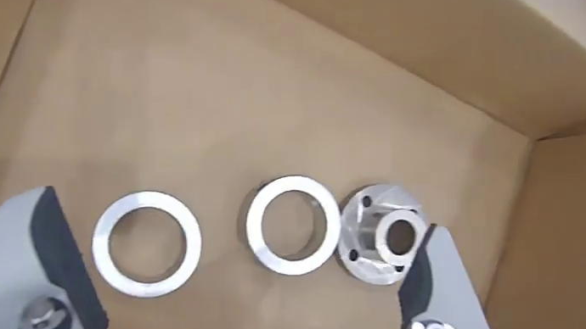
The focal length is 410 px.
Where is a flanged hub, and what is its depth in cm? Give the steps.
Position in the image: (360, 257)
Opposite edges: (356, 277), (400, 188)
Span in pixels = √((400 - 356)² + (277 - 188)²) = 99 px
Actual span ≈ 5.5 cm
Depth = focal length · actual span / span in pixels = 410 · 5.5 / 99 = 22.8 cm
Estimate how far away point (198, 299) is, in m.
0.206
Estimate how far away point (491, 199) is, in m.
0.245
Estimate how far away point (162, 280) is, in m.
0.193
